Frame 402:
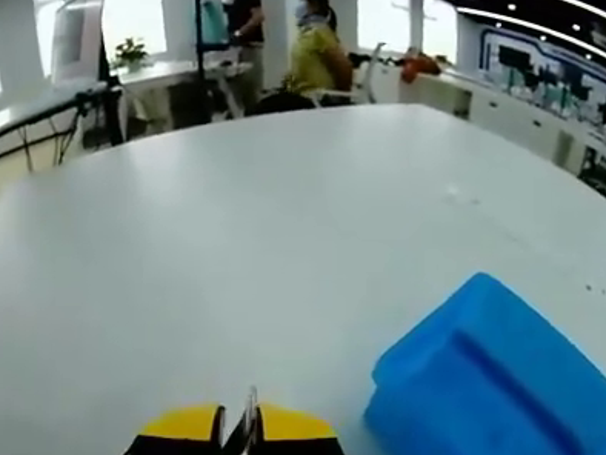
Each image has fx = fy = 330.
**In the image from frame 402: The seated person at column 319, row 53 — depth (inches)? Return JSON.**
{"value_in": 66.1}

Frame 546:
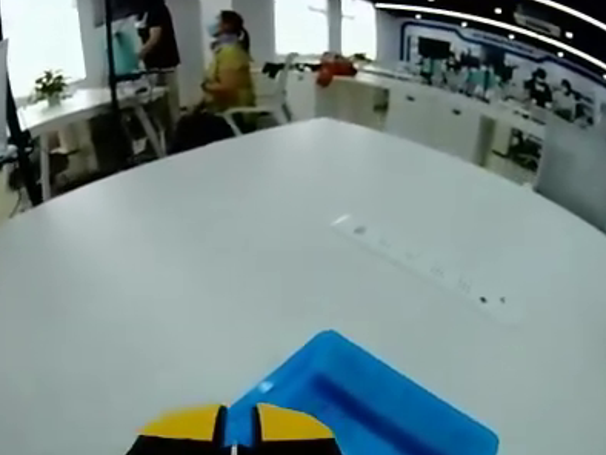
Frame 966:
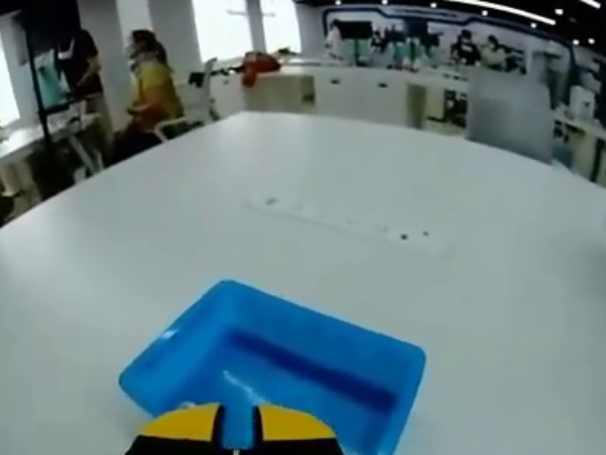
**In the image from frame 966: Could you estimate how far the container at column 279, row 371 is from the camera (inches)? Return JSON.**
{"value_in": 9.3}

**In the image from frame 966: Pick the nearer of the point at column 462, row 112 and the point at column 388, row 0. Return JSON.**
{"value": "point at column 462, row 112"}

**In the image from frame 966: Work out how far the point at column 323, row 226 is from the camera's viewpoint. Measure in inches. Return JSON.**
{"value_in": 16.8}

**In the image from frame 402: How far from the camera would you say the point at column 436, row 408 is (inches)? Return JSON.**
{"value_in": 6.6}

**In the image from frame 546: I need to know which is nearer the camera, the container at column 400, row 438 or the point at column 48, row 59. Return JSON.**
{"value": "container at column 400, row 438"}

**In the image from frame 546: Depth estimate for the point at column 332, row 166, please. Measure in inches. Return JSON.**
{"value_in": 27.0}

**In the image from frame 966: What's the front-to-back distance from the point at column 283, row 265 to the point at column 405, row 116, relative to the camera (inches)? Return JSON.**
{"value_in": 77.8}

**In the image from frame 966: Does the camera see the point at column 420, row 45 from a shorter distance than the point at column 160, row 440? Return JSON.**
{"value": false}

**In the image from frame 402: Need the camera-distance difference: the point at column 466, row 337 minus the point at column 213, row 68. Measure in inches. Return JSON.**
{"value_in": -63.4}

